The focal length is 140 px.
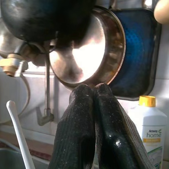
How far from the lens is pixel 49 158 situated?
1.534 ft

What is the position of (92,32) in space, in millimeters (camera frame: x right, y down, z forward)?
(20, -143, 387)

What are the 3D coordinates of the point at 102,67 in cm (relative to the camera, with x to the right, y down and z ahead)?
(4.7, -4.7, 38.3)

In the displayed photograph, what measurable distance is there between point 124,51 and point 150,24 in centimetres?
9.7

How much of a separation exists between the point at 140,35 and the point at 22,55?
12.90 inches

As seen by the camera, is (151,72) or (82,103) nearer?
(82,103)

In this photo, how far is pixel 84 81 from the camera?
414 mm

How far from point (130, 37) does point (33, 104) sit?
43.9 centimetres

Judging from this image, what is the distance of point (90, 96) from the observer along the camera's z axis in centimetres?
7.9

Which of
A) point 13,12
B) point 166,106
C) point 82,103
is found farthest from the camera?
point 166,106

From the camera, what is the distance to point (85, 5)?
0.372 m

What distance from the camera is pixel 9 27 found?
39.7 cm

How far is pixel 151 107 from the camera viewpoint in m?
0.368

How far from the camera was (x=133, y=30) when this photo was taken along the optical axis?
0.385 m

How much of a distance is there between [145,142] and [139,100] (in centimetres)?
10.7

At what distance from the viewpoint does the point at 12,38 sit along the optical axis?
0.454 m

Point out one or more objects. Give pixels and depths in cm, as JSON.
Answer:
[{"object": "white detergent bottle", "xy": [148, 135], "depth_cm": 35.1}]

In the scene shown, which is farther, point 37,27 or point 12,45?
point 12,45
